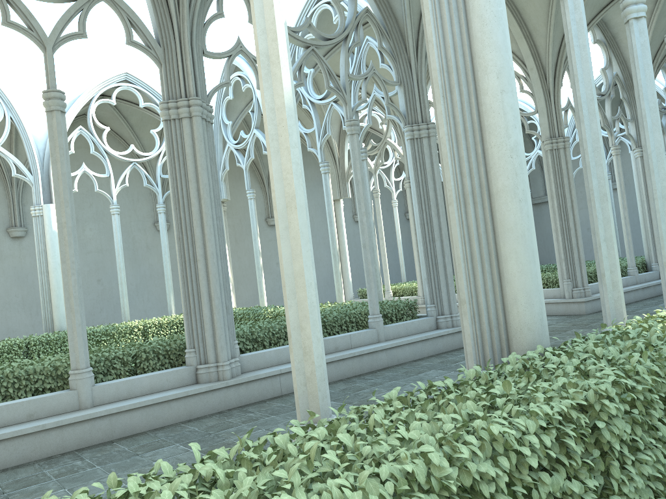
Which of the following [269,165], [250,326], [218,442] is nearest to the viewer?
[269,165]

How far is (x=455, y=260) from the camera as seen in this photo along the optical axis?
392 cm

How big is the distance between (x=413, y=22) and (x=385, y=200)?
17.2m

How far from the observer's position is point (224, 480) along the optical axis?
188 cm

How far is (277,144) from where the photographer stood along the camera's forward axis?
3.05 m

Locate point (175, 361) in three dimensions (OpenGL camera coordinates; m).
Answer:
(-2.11, -1.50, -7.71)

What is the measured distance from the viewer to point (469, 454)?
2130mm

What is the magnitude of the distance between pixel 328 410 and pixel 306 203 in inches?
43.5

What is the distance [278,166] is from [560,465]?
6.37 ft

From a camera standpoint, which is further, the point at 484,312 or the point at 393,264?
the point at 393,264

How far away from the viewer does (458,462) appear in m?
2.10

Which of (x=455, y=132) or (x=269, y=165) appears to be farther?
(x=455, y=132)

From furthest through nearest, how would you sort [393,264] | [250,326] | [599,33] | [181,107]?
[393,264]
[599,33]
[250,326]
[181,107]

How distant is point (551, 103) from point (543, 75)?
673mm

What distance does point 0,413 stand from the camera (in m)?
6.05

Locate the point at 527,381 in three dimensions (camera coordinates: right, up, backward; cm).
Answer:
(102, -69, -303)

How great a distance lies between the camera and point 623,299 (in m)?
5.06

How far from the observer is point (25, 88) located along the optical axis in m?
15.8

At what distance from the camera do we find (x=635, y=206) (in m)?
24.4

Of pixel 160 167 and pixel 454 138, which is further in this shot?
pixel 160 167

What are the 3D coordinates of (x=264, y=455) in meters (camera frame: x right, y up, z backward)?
(-0.27, -0.82, -2.30)

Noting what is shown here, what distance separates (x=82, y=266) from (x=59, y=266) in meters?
4.79

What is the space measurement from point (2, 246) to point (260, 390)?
44.2 ft
